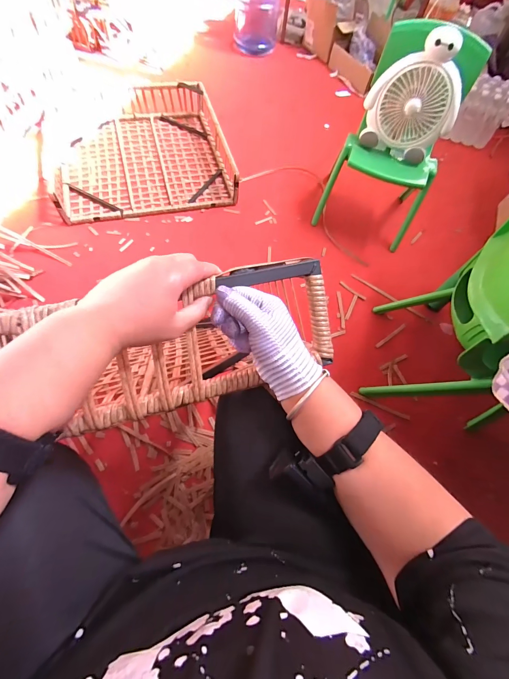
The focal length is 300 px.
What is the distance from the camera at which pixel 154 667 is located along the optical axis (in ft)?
0.571

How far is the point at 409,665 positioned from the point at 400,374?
2.791ft

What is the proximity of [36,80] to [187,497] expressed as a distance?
1803 millimetres

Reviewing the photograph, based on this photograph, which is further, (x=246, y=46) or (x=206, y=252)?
(x=246, y=46)

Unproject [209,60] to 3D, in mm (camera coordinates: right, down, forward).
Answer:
(-274, -1691, 1788)

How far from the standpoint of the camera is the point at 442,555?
23.2 cm

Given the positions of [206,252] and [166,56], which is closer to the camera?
[206,252]

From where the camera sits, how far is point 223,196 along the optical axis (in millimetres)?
1240

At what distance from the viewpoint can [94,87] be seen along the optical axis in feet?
4.515

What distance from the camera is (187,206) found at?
3.952 feet

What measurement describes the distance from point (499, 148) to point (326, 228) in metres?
1.312

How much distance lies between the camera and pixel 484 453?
80.6 centimetres

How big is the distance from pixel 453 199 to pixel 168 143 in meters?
1.341

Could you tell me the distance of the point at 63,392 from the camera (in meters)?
0.206

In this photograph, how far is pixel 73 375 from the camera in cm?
21.0

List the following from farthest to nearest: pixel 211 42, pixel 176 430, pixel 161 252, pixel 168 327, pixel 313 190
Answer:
pixel 211 42 > pixel 313 190 > pixel 161 252 > pixel 176 430 > pixel 168 327

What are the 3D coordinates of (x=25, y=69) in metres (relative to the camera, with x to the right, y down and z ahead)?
(-0.954, -1.125, 1.231)

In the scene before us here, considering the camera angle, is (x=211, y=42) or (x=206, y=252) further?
(x=211, y=42)

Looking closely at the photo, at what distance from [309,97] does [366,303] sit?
147.0 cm

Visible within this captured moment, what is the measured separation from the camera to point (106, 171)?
127.5 cm

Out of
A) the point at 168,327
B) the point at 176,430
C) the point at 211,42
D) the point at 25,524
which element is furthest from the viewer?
the point at 211,42

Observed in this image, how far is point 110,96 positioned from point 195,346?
1.710 m

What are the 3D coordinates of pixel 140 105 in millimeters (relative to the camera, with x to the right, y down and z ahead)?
(-554, -1132, 1427)
